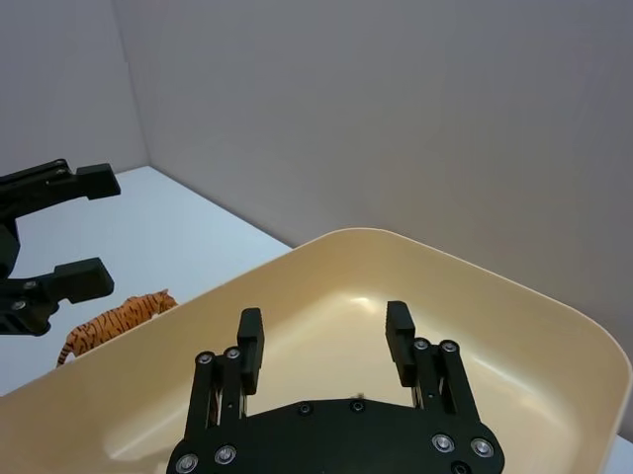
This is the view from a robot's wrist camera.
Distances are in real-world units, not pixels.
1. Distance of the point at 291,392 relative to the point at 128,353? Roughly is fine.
About 12 cm.
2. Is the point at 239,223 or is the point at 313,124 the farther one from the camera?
The point at 239,223.
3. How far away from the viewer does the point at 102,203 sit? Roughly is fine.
About 60 cm.
